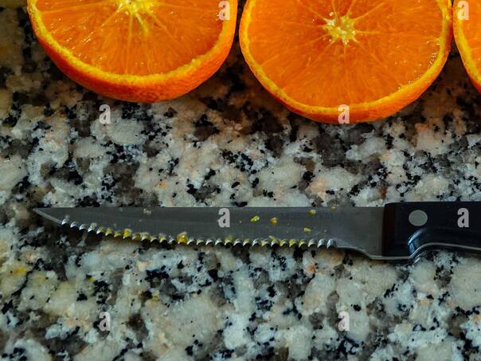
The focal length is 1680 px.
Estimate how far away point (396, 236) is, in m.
0.55
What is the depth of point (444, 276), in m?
0.55
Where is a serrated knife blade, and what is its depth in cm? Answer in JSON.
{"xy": [236, 226], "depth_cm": 55.2}
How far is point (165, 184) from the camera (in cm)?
56.9
